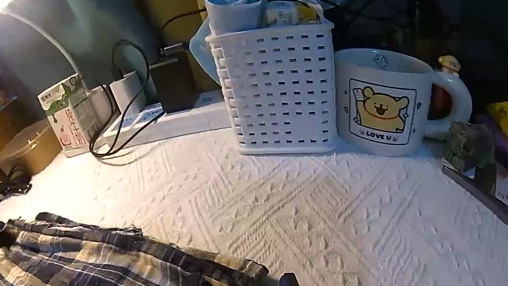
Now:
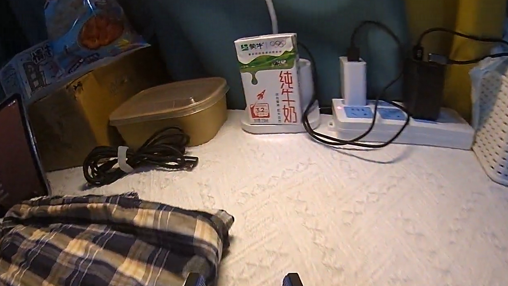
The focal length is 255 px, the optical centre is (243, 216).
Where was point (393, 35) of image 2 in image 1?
[136, 46]
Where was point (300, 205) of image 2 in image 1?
[53, 211]
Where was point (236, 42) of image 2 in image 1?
[38, 96]
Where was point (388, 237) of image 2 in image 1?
hidden
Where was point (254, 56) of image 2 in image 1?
[49, 103]
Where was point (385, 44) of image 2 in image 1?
[135, 55]
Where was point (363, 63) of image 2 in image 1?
[122, 80]
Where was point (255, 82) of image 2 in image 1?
[56, 121]
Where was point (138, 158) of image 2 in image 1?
[5, 189]
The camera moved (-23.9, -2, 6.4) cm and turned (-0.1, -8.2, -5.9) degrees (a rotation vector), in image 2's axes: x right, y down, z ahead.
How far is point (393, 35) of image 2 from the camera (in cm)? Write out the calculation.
Match in image 1: (136, 46)
Lens distortion: too large to triangulate
Depth by eye ~ 19.0 cm
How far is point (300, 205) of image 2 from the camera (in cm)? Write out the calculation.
Match in image 1: (53, 211)
Lens distortion: too large to triangulate
Depth by eye ~ 21.1 cm
